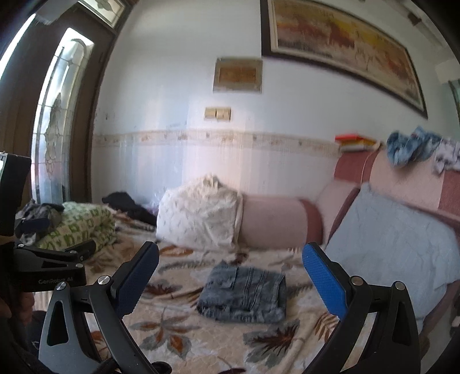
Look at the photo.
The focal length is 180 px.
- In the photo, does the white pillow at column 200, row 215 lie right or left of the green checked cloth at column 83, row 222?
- right
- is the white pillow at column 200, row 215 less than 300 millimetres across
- nope
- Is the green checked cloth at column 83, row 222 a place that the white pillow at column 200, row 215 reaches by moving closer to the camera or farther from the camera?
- closer
